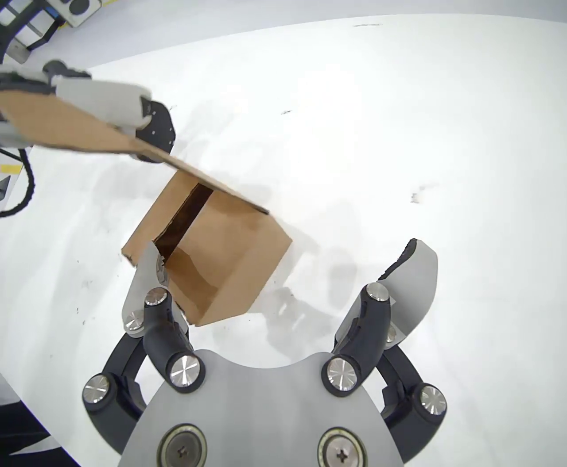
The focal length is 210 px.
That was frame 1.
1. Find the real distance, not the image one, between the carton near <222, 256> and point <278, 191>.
10.3 cm
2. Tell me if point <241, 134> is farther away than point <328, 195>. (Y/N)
Y
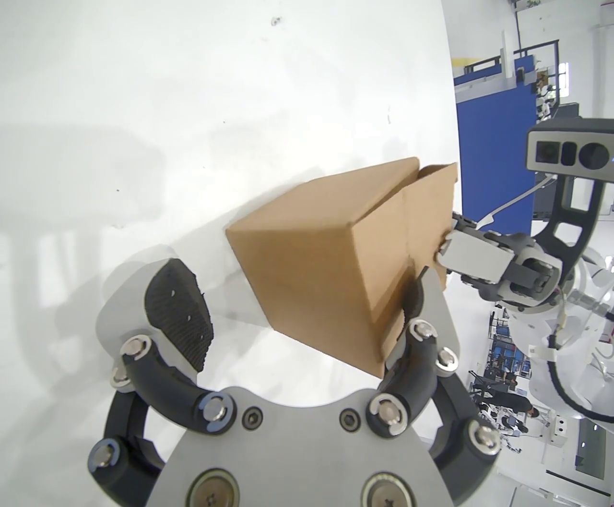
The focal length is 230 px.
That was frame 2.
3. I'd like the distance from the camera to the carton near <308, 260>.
9.8 cm
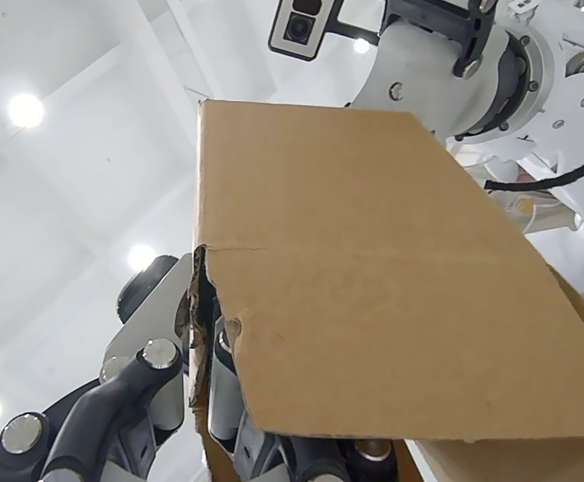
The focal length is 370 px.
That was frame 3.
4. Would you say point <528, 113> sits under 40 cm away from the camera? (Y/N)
Y
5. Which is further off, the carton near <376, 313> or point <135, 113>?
point <135, 113>
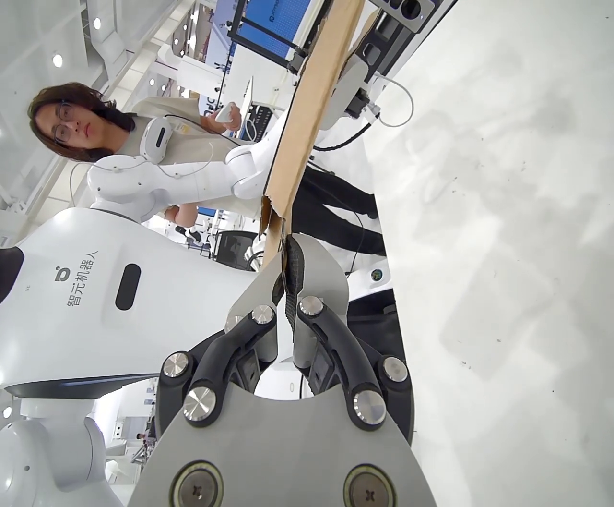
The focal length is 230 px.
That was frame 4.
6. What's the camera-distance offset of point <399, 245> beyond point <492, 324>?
16.5 cm
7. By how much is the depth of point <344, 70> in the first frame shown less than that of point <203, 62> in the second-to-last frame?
344.5 cm
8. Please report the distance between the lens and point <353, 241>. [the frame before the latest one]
9.1 cm
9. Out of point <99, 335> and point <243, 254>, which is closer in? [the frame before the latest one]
point <243, 254>
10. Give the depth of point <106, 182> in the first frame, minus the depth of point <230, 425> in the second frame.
24.3 cm
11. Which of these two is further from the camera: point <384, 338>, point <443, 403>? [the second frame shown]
point <384, 338>
